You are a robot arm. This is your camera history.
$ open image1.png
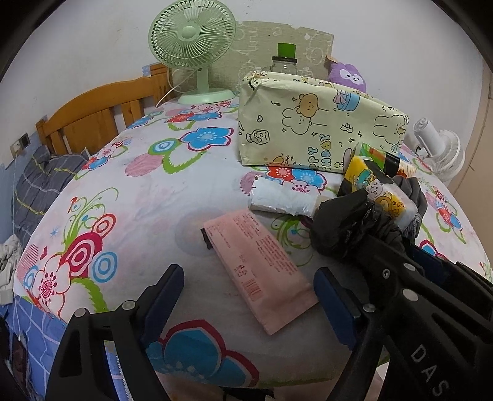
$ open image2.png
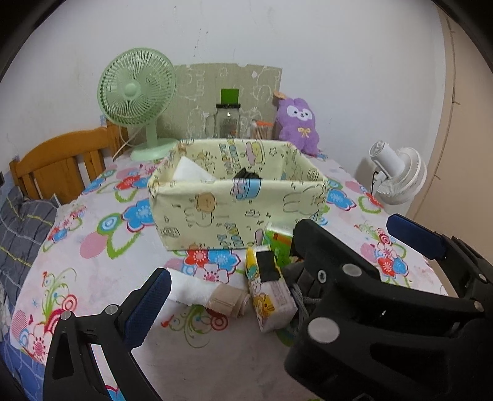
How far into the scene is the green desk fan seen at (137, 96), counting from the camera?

321 millimeters

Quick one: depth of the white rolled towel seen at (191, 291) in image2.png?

169 millimeters

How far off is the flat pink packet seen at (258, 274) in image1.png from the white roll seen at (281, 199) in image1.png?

63 millimeters

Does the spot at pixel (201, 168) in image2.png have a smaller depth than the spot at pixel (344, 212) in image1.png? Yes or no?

No

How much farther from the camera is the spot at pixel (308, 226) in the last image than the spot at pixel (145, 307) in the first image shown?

20 millimeters

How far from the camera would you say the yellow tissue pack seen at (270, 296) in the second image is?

137 millimeters

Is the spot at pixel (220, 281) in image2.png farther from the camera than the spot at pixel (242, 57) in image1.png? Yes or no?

No

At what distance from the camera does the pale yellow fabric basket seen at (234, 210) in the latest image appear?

192 millimeters

